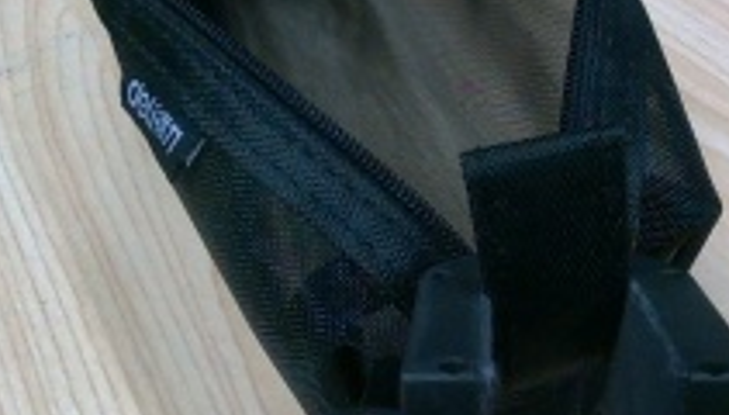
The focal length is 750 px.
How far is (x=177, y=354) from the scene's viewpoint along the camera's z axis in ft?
0.56

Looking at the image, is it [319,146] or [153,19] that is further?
[153,19]

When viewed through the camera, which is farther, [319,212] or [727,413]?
[319,212]

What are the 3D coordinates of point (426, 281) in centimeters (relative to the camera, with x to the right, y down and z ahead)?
(0.8, 0.9, 9.3)

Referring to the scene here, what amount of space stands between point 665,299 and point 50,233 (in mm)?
160

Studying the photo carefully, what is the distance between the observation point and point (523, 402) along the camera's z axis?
4.62 inches

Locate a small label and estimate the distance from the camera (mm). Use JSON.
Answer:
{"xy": [164, 115], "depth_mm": 132}

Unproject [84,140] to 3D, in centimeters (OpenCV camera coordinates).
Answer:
(-7.5, -1.8, 22.1)

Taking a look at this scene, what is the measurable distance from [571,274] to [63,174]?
0.529ft

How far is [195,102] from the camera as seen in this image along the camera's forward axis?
123 millimetres

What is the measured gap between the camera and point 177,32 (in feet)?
0.41

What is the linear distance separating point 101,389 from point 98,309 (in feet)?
0.07

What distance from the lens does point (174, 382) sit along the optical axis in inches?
6.51

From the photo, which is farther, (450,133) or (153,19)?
(450,133)

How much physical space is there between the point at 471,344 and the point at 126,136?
0.544 ft

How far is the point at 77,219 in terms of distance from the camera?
0.20 metres

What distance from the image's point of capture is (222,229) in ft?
0.40

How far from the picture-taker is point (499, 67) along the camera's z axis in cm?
22.8
